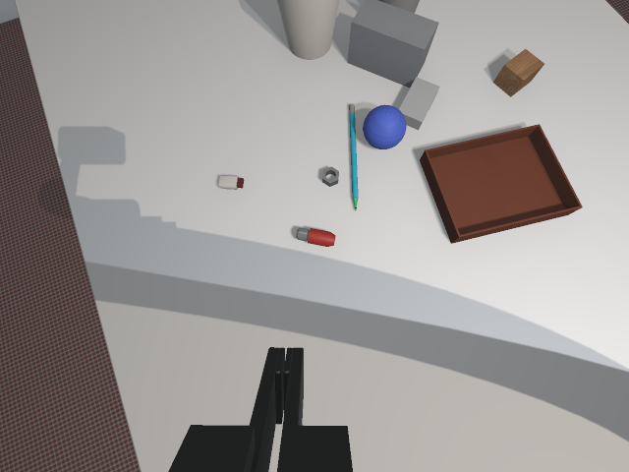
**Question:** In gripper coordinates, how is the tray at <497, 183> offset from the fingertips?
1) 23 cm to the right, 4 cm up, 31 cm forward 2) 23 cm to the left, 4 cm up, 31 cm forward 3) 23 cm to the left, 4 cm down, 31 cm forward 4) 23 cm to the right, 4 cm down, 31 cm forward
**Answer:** 1) 23 cm to the right, 4 cm up, 31 cm forward

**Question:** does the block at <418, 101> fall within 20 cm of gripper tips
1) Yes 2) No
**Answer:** 2) No

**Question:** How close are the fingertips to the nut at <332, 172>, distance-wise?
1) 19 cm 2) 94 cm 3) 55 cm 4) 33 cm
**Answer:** 4) 33 cm

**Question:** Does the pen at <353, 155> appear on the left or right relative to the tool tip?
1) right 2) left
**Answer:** 1) right

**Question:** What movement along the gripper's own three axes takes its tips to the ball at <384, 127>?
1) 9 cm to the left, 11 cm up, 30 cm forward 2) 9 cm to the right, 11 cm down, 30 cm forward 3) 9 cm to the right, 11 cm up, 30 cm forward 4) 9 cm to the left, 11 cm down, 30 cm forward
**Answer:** 3) 9 cm to the right, 11 cm up, 30 cm forward

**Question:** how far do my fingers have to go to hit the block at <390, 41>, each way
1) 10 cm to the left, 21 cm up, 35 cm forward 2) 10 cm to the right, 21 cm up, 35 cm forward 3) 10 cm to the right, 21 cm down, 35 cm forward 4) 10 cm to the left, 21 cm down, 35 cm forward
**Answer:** 2) 10 cm to the right, 21 cm up, 35 cm forward

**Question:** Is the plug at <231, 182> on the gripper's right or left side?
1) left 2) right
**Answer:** 1) left

